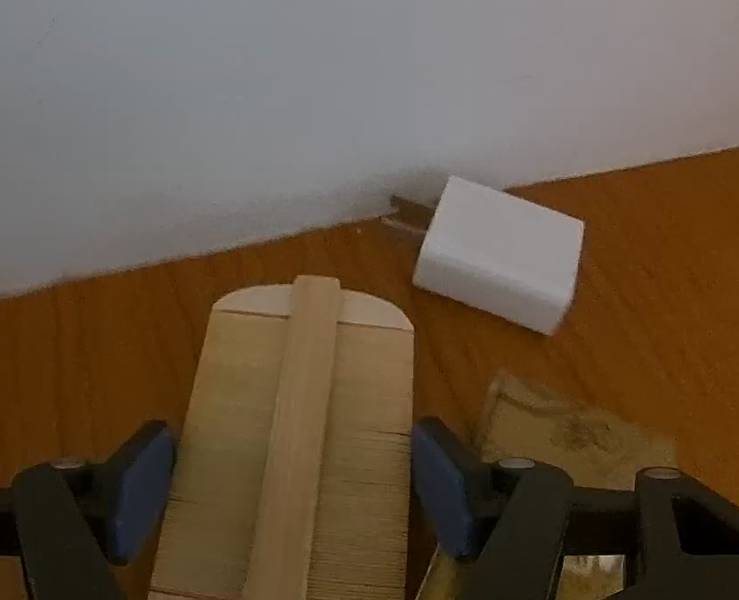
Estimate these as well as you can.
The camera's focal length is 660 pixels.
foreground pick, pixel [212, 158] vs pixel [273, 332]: Pixel [273, 332].
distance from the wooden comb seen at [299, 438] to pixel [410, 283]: 9 centimetres.
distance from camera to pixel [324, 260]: 20 centimetres.
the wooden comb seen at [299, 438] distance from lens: 12 centimetres.
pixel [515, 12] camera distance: 17 centimetres.
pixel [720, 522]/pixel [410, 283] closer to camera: Pixel [720, 522].
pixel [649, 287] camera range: 21 centimetres.
